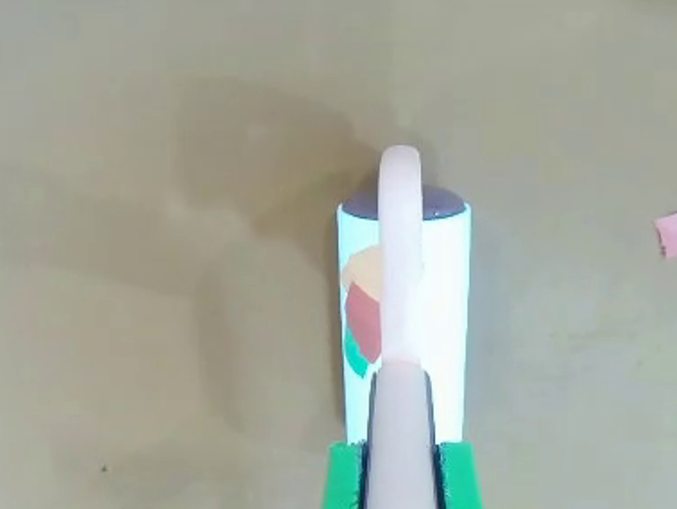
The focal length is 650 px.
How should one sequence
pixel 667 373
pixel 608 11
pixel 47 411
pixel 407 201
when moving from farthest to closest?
1. pixel 667 373
2. pixel 608 11
3. pixel 47 411
4. pixel 407 201

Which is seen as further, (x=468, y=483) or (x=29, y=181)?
(x=29, y=181)

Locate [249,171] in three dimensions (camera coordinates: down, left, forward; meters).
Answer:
(-0.028, 0.030, 0.219)

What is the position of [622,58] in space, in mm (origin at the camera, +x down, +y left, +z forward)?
(-86, -119, 251)

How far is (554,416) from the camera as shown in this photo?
11.69 inches

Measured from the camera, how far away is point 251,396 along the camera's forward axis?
24.3 centimetres

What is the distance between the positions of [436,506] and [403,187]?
8.6 cm

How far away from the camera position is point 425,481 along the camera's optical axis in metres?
0.128

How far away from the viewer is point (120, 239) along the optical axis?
211 millimetres

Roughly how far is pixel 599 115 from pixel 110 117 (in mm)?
192

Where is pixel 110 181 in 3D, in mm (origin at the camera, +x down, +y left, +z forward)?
(-25, 75, 205)

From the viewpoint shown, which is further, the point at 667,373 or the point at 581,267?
the point at 667,373

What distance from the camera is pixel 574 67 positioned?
0.245m

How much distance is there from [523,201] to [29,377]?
20.2cm

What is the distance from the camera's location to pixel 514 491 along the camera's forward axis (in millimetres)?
304

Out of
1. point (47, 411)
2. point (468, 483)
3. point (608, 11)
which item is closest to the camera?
point (468, 483)

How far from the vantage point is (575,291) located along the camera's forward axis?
27.9cm

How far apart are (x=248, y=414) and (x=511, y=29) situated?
17.9 centimetres

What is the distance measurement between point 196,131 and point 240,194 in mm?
27

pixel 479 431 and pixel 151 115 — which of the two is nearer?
pixel 151 115

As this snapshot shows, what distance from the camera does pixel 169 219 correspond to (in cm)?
21.4

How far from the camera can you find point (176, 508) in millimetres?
246
